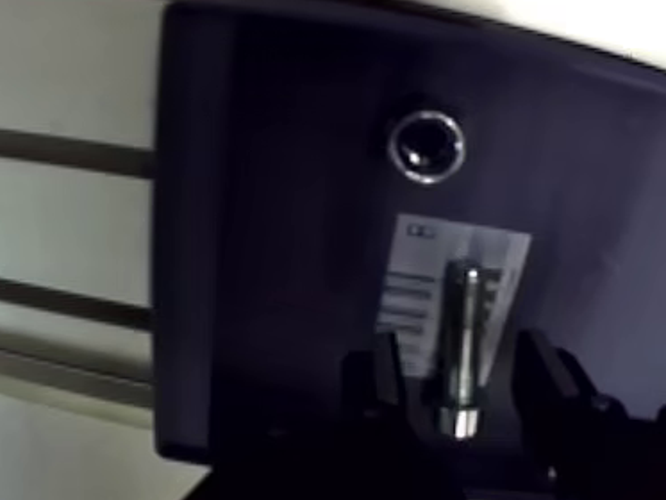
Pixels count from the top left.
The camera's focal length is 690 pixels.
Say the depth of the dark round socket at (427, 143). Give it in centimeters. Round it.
Approximately 16cm
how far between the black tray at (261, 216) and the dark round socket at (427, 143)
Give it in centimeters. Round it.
Approximately 5cm
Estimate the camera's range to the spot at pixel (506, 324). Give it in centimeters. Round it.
Approximately 19cm
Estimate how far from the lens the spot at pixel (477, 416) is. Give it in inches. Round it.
Approximately 7in
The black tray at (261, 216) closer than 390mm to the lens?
Yep
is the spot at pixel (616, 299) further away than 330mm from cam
Nope
